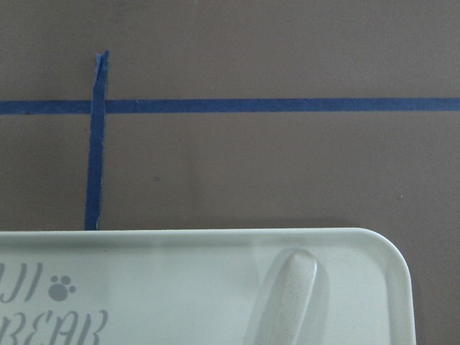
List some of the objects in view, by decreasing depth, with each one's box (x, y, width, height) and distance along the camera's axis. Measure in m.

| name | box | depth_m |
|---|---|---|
| blue tape | [0, 98, 460, 16] | 0.237 |
| blue tape | [85, 51, 24, 179] | 0.230 |
| white tray | [0, 229, 415, 116] | 0.212 |

